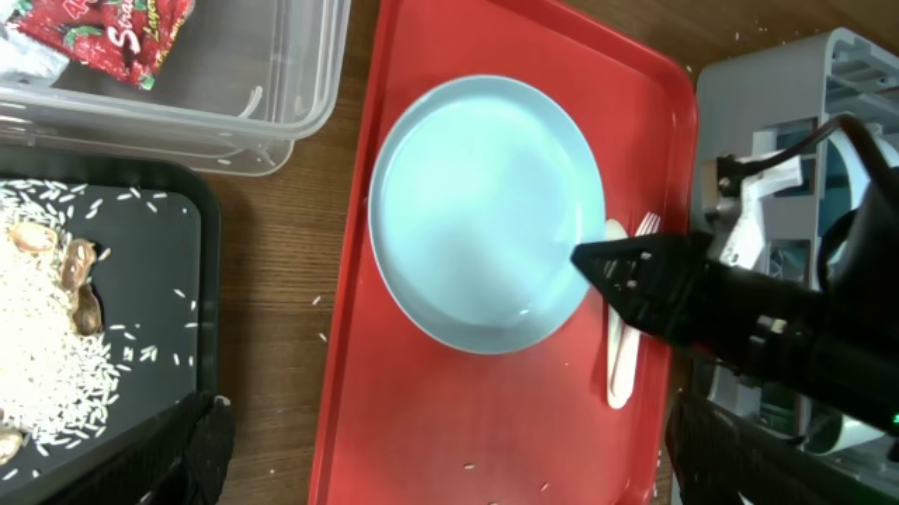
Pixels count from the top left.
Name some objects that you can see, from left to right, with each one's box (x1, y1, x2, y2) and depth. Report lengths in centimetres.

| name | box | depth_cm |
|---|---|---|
| clear plastic container | [0, 0, 350, 175] | 24.9 |
| black tray | [0, 146, 221, 502] | 23.4 |
| red tray | [309, 0, 697, 505] | 30.1 |
| light blue plate | [368, 76, 605, 354] | 32.0 |
| white fork | [611, 213, 660, 404] | 37.7 |

